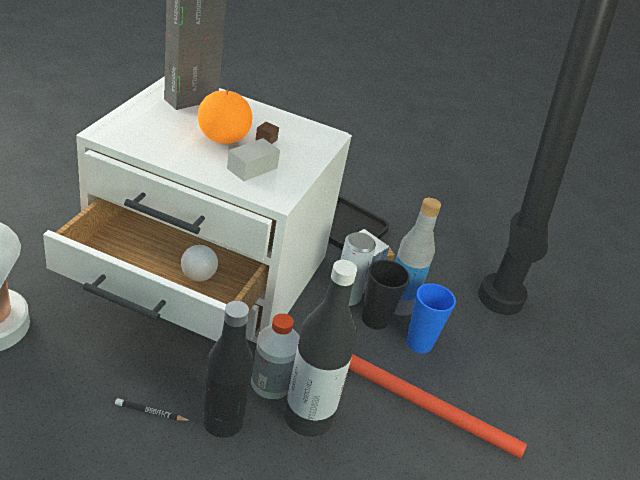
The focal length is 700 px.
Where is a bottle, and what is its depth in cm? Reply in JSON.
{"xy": [417, 253], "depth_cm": 117.8}
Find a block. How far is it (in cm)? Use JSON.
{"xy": [253, 159], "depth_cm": 102.3}
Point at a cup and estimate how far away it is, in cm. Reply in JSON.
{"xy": [429, 318], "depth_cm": 113.9}
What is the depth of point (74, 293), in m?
1.179
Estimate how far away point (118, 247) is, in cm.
113.0
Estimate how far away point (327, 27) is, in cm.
223.8
